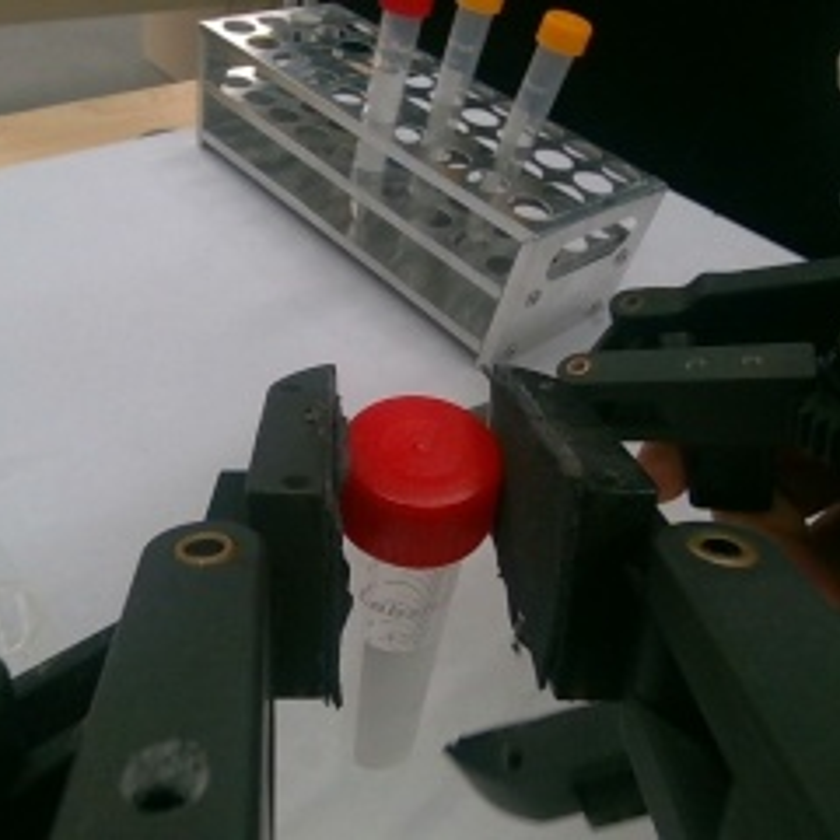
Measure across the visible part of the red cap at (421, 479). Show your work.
Physical span ≈ 2.2 cm
Edge pixels: (421, 397), (421, 565)
Span in pixels = 565 − 397 = 168 px
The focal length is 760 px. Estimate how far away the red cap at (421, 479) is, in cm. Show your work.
Distance = focal length × physical span / span in pixels = 760 × 2.2 / 168 = 10.0 cm
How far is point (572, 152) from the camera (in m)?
0.360
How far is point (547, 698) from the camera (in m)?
0.240
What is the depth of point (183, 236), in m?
0.394
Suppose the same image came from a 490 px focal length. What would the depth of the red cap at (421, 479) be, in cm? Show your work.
Distance = focal length × physical span / span in pixels = 490 × 2.2 / 168 = 6.4 cm
